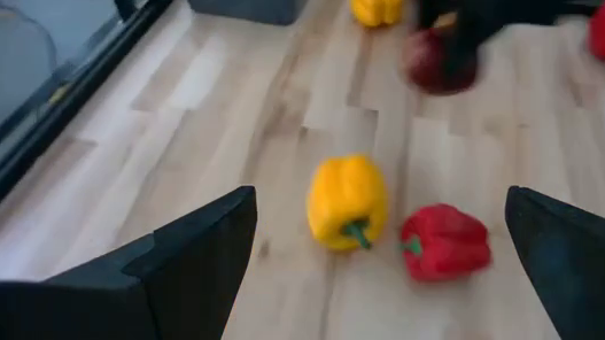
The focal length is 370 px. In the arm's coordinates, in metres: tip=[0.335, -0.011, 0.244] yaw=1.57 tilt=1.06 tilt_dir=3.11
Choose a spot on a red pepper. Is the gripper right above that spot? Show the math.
Red pepper: pixel (442, 234)
Going straight down, the gripper lands: below the picture
Gap right in the picture ≈ 0.077 m
Gap up in the picture ≈ 0.082 m
Picture right, in the arm's axes = (cos(yaw), sin(yaw)) = (cos(1.57), sin(1.57)) = (0.001, 1.000)
Picture up, in the arm's axes = (-sin(yaw), cos(yaw)) = (-1.000, 0.001)
Move = gap right · picture right + gap up · picture up = 0.077 · (0.001, 1.000) + 0.082 · (-1.000, 0.001) = (-0.082, 0.077) m
Target = tip + move = (0.335, -0.011) + (-0.082, 0.077) = (0.253, 0.066) m
Distance to move = √((-0.082)² + 0.077²) = 0.112 m
Lined up (within 0.02 m)? 0.112 ≥ 0.02, so no
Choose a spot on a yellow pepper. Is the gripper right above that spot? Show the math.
Yellow pepper: pixel (348, 196)
Going straight down, the gripper lands: below the picture
Gap right in the picture ≈ -0.002 m
Gap up in the picture ≈ 0.110 m
Picture right, in the arm's axes = (cos(yaw), sin(yaw)) = (cos(1.57), sin(1.57)) = (0.001, 1.000)
Picture up, in the arm's axes = (-sin(yaw), cos(yaw)) = (-1.000, 0.001)
Move = gap right · picture right + gap up · picture up = -0.002 · (0.001, 1.000) + 0.110 · (-1.000, 0.001) = (-0.110, -0.002) m
Target = tip + move = (0.335, -0.011) + (-0.110, -0.002) = (0.225, -0.013) m
Distance to move = √((-0.110)² + (-0.002)²) = 0.110 m
Lined up (within 0.02 m)? 0.110 ≥ 0.02, so no
